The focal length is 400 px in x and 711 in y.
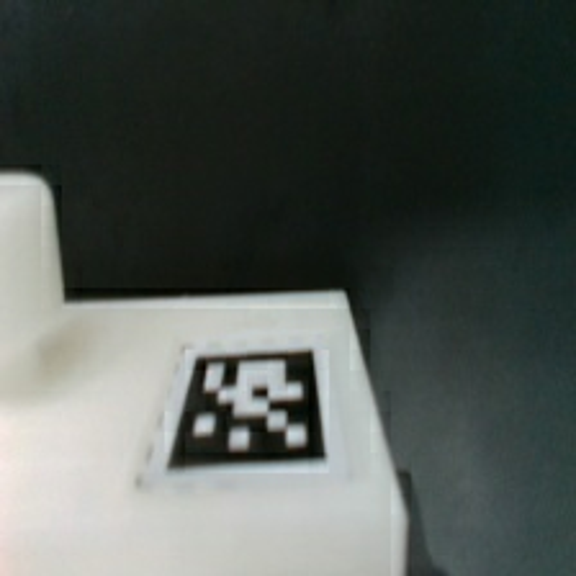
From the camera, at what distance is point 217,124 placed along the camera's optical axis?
0.295 ft

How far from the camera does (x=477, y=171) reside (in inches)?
3.69

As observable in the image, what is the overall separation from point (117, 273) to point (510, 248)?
0.093 meters

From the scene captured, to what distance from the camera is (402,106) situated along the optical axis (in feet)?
0.298

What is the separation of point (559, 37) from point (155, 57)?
0.290 ft

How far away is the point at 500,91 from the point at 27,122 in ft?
0.341

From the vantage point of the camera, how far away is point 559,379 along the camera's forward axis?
0.104m

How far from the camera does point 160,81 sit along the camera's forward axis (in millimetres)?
88

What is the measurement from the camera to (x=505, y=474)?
0.107 m

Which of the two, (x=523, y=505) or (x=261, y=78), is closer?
(x=261, y=78)

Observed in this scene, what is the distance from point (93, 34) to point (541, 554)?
13.4 centimetres

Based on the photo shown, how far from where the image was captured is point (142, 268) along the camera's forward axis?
0.310 ft

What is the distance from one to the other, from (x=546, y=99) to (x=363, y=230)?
0.044m

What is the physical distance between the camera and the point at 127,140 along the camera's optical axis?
0.090 metres

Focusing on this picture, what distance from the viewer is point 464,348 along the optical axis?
101 millimetres

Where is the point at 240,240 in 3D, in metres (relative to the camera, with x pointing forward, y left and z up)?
(0.094, 0.012, 0.006)

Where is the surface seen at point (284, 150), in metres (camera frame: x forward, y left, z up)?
(0.091, 0.002, 0.017)

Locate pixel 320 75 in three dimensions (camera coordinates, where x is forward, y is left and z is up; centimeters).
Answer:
(8.9, -0.6, 2.6)
